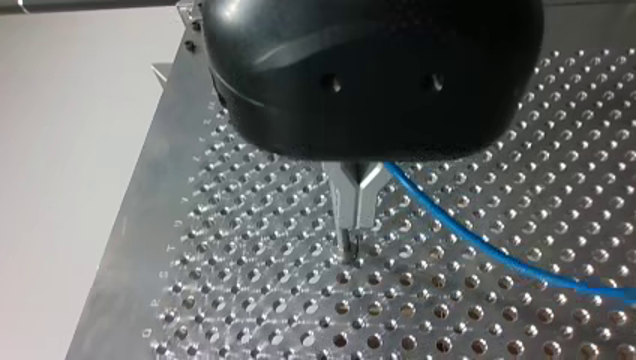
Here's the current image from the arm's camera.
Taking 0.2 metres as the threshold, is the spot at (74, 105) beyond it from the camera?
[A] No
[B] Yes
[B] Yes
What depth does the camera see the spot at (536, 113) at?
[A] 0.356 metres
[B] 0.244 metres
[A] 0.356 metres
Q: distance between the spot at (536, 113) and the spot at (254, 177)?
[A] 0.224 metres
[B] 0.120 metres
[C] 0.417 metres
[A] 0.224 metres
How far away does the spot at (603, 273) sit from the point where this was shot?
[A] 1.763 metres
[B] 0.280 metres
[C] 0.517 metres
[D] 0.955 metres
[B] 0.280 metres
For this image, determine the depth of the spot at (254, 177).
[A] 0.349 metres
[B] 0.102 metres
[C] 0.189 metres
[A] 0.349 metres
